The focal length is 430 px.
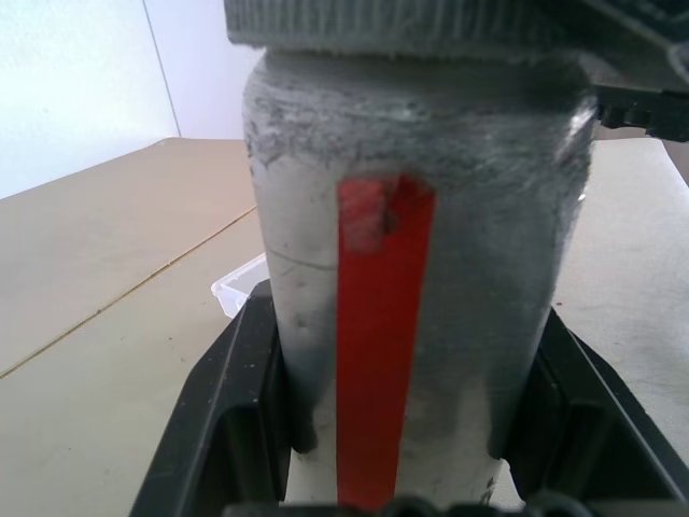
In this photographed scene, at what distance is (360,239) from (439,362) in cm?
2.0

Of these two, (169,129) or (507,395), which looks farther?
(169,129)

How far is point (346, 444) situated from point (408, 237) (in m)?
0.034

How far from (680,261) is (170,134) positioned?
84.8cm

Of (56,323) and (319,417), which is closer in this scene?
(319,417)

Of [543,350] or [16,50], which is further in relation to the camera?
[16,50]

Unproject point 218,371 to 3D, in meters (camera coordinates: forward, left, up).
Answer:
(0.062, 0.019, -0.016)

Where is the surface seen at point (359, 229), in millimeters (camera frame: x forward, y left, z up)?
(61, -2, 4)

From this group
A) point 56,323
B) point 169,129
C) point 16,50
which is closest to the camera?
point 56,323

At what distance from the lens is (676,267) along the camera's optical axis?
0.896 feet

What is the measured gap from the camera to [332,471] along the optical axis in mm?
71

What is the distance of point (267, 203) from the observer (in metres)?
0.063

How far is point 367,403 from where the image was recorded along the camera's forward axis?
61 mm

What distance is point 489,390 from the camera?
0.062 metres

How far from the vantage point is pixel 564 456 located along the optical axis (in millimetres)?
61

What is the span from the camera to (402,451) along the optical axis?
0.066 metres

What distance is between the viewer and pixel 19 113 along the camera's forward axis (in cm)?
61.7

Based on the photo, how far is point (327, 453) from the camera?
70mm

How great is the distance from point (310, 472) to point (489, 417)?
3.2cm

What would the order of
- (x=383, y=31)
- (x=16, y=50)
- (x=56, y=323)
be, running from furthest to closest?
(x=16, y=50), (x=56, y=323), (x=383, y=31)

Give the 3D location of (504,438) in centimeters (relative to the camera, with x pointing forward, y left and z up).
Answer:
(7.0, -2.6, -2.9)

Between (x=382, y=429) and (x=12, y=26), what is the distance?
0.805m
